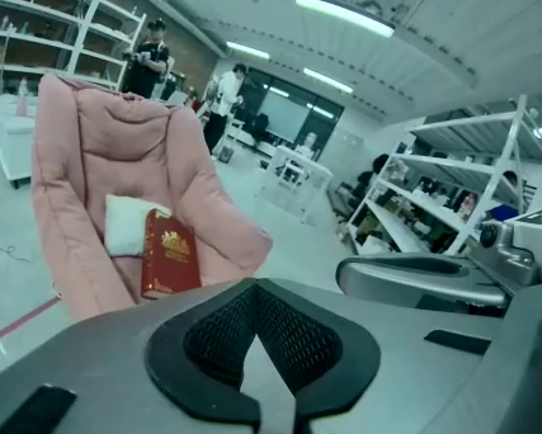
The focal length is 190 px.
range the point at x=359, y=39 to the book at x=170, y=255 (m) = 3.73
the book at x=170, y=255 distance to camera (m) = 0.50
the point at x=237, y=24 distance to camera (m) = 2.96
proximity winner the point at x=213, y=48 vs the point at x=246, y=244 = point at x=246, y=244
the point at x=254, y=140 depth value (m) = 5.15
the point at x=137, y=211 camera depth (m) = 0.52
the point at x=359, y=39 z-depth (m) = 2.16
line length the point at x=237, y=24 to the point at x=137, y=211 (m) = 4.90
